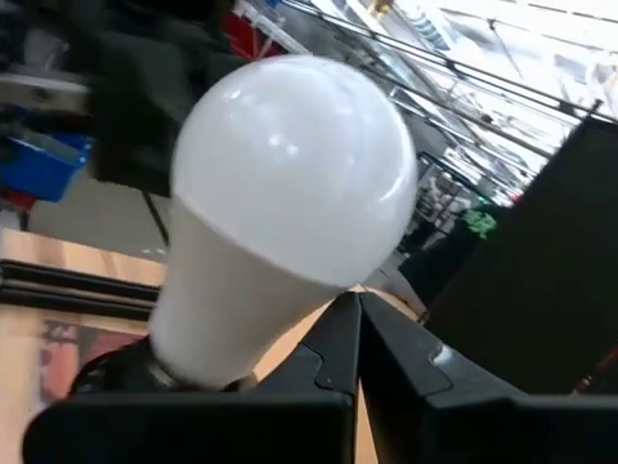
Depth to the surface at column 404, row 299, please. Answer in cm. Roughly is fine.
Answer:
201 cm.
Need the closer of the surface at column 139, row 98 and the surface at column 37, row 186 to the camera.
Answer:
The surface at column 139, row 98.
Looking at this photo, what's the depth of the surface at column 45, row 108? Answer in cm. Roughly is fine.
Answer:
17 cm.
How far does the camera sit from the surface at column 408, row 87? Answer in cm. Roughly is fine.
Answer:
546 cm.
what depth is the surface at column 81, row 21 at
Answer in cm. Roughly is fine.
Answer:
16 cm.
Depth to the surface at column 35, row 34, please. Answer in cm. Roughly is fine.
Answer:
16 cm.
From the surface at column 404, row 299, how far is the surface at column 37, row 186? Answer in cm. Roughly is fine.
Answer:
169 cm.
